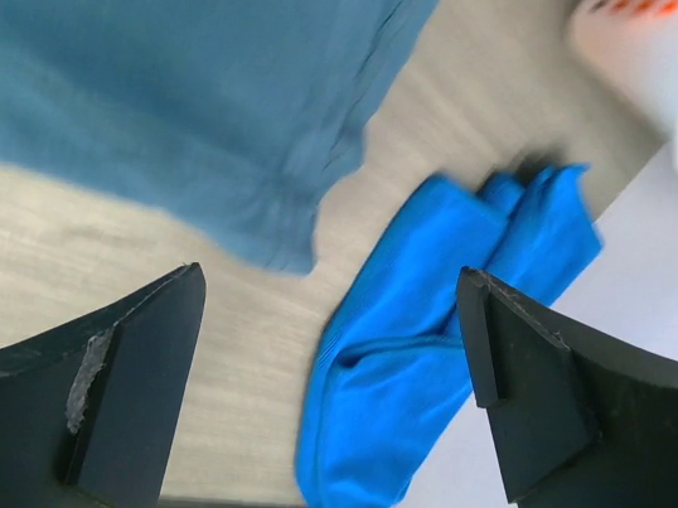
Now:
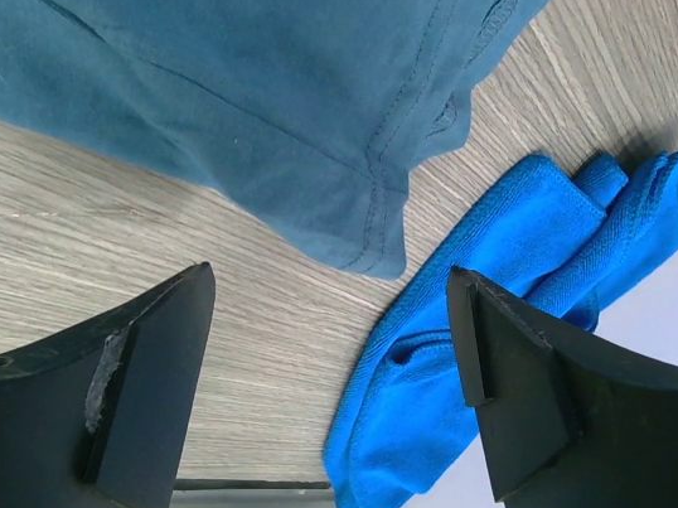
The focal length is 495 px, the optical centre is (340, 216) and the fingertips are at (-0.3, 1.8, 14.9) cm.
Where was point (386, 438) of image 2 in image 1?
[349, 447]
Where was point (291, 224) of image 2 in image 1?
[216, 228]
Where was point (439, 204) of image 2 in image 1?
[360, 221]
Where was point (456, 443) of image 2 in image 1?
[416, 451]
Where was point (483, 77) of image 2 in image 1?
[373, 112]
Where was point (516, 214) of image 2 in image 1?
[428, 227]
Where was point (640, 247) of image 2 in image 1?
[557, 255]
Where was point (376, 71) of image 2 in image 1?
[275, 113]
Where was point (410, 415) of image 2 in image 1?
[367, 423]
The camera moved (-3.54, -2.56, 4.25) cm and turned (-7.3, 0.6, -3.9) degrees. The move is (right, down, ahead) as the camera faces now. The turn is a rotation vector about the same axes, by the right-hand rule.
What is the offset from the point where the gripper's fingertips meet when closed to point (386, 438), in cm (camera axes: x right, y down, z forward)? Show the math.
Same point in image 1: (349, 447)
Lens distortion: small
Corrected for the turn = (349, 447) rotated by (7.3, -0.6, 3.9) degrees = (331, 374)
Disparity in y = 374 − 438 = -64 px
Pixels from centre = 374 − 216 = 158 px
Depth = (focal length × move down − pixels from centre × move ahead) / disparity = (495 × (-2.56) − 158 × 4.25) / (-64) = (-1267.2 − 671.5) / (-64) = -1938.7 / (-64) = 30.3 cm
Right of the camera = (x − centre x) × depth / focal length = (386 − 340) × 30.3 / 495 = 2.8 cm
Down from the camera = (y − centre y) × depth / focal length = (438 − 216) × 30.3 / 495 = 13.6 cm
Offset = (right, down, depth) − fingertips = (2.8, 13.6, 30.3) − (-0.3, 1.8, 14.9) = (3.1, 11.8, 15.4) cm
Would the fingertips close on that exact spot? no
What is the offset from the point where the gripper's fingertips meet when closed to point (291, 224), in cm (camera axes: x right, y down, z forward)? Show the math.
Same point in image 1: (216, 228)
Lens distortion: small
Corrected for the turn = (216, 228) rotated by (7.3, -0.6, 3.9) degrees = (211, 156)
Disparity in x = 211 − 291 = -80 px
Pixels from centre = 211 − 340 = -129 px
Depth = (focal length × move right − pixels from centre × move ahead) / disparity = (495 × (-3.54) − (-129) × 4.25) / (-80) = (-1752.3 − (-548.25)) / (-80) = -1204.05 / (-80) = 15.1 cm
Right of the camera = (x − centre x) × depth / focal length = (291 − 340) × 15.1 / 495 = -1.5 cm
Down from the camera = (y − centre y) × depth / focal length = (224 − 216) × 15.1 / 495 = 0.2 cm
Offset = (right, down, depth) − fingertips = (-1.5, 0.2, 15.1) − (-0.3, 1.8, 14.9) = (-1.2, -1.6, 0.2) cm
Would the fingertips close on that exact spot? maybe
